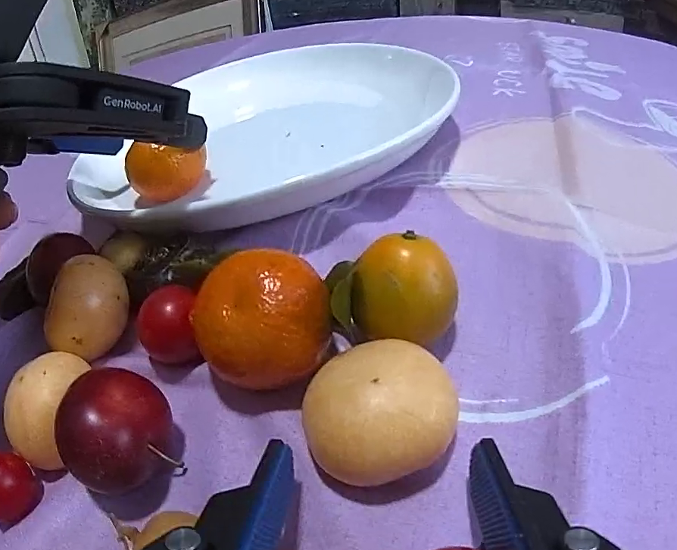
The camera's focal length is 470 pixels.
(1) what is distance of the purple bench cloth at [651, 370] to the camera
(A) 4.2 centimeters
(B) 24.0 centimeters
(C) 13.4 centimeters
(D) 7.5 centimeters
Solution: (C)
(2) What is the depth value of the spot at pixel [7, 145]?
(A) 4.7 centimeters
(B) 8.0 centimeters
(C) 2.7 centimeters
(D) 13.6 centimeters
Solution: (D)
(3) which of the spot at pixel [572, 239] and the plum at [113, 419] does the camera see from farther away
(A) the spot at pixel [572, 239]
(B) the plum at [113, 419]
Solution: (A)
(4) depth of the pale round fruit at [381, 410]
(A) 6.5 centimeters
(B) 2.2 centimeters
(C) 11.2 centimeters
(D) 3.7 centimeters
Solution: (C)
